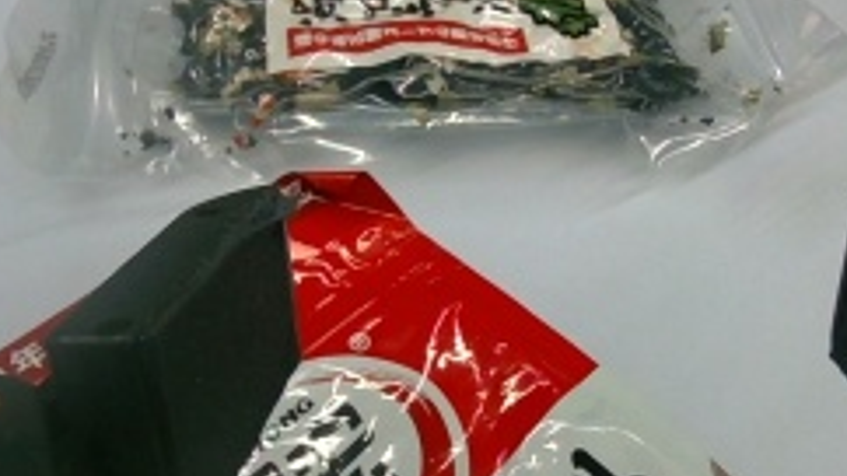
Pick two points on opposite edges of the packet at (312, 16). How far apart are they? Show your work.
Actual span ≈ 27.5 cm
Edges: (18, 6), (840, 34)
Apparent span = sqrt((840 - 18)^2 + (34 - 6)^2) = 822 px
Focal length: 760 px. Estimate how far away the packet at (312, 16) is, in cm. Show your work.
Distance from the camera = focal length * actual span / apparent span = 760 * 27.5 / 822 = 25.4 cm
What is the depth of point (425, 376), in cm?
18.5
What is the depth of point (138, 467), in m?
0.073
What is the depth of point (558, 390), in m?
0.185
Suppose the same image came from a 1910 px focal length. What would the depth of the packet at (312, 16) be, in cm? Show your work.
Distance from the camera = focal length * actual span / apparent span = 1910 * 27.5 / 822 = 63.9 cm
